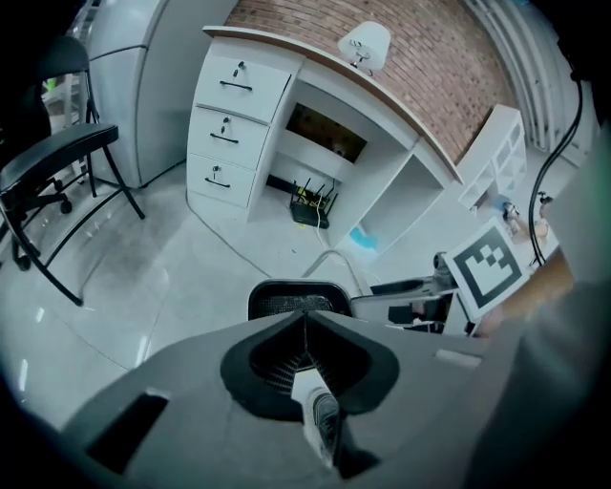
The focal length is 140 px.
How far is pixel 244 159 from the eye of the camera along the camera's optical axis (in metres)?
0.483

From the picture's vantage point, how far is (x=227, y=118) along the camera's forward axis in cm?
36.6

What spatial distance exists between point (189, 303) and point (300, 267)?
465 mm

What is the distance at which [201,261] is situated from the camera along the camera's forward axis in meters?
0.476

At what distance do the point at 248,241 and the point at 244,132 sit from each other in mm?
446

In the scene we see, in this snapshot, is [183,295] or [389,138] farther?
[389,138]

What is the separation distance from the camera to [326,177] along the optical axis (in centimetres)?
102.5

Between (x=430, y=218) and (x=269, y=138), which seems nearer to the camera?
(x=269, y=138)

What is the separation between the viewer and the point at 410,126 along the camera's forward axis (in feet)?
1.268

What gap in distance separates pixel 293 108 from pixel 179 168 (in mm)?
837

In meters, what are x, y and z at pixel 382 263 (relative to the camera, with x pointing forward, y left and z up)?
(1.083, -0.633, -0.175)

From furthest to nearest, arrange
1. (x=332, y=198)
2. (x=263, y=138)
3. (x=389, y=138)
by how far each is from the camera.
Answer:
(x=332, y=198)
(x=389, y=138)
(x=263, y=138)

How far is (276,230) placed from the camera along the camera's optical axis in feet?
2.514

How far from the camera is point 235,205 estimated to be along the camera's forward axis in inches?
24.60

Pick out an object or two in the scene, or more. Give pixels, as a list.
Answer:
- container (287, 297)

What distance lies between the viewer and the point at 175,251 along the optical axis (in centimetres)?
44.1

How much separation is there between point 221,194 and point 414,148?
846mm

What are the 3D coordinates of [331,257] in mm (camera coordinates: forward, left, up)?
(823, -158, -91)
